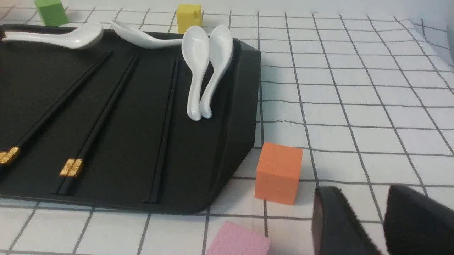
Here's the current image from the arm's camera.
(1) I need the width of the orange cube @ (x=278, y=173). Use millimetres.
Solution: 37 mm
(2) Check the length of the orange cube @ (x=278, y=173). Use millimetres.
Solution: 53 mm
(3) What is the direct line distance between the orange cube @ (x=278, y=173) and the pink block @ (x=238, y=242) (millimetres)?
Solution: 69 mm
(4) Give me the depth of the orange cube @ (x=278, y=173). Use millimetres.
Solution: 273 mm
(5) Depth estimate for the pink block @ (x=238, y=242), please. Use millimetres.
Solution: 235 mm
